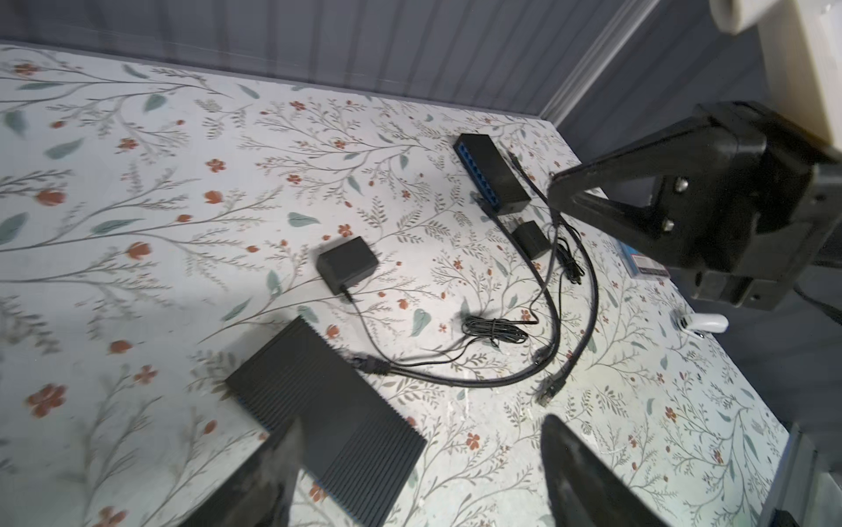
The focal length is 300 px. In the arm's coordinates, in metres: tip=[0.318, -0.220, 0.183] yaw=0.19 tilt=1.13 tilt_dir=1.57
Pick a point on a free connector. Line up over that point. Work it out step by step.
Free connector: pixel (546, 391)
Where the gripper would land: (340, 468)
Offset right in the picture ≈ 0.218 m
Offset up in the picture ≈ 0.070 m
Picture right, in the arm's axes = (cos(yaw), sin(yaw)) = (cos(0.19), sin(0.19)) = (0.982, 0.189)
Picture up, in the arm's axes = (-sin(yaw), cos(yaw)) = (-0.189, 0.982)
Move = offset right × picture right + offset up × picture up = 0.218 × (0.982, 0.189) + 0.070 × (-0.189, 0.982) = (0.201, 0.110) m
New position = tip + move = (0.318, -0.220) + (0.201, 0.110) = (0.519, -0.110) m
Distance to move = √(0.201² + 0.110²) = 0.229 m
Lined up before moving (within 0.02 m)? 0.229 ≥ 0.02, so no
